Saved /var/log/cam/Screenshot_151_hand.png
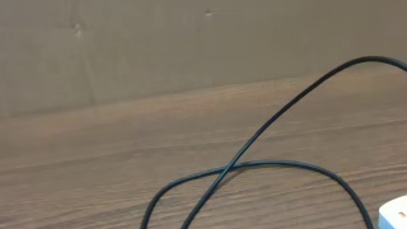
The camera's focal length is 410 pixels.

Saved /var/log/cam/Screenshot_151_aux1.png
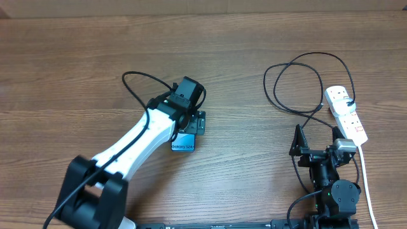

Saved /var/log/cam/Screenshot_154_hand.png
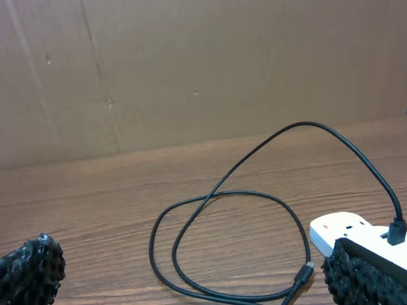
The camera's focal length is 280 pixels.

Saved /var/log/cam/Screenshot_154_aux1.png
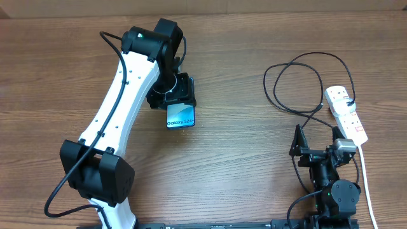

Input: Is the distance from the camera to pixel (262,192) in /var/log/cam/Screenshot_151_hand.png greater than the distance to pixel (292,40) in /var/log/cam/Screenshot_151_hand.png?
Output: no
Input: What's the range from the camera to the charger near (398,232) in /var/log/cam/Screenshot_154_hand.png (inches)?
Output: Depth: 9.4 inches.
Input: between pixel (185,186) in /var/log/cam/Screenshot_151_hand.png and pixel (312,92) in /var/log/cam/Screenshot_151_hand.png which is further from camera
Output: Pixel (312,92) in /var/log/cam/Screenshot_151_hand.png lies farther out.
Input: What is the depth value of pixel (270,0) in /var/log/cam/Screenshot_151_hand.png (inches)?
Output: Approximately 23.0 inches.
